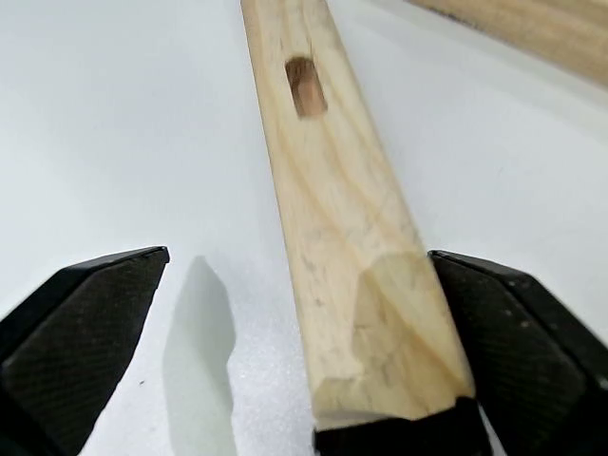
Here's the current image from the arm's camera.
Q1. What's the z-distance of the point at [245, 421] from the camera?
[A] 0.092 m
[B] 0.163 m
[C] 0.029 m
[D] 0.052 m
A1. A

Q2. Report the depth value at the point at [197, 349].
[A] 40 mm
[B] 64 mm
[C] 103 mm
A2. C

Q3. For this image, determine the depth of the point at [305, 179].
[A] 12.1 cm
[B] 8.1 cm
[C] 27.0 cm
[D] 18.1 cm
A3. B

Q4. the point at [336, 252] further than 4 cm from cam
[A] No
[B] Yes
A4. B

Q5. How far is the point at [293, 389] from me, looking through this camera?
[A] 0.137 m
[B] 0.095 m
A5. B

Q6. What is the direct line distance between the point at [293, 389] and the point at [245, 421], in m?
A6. 0.018 m

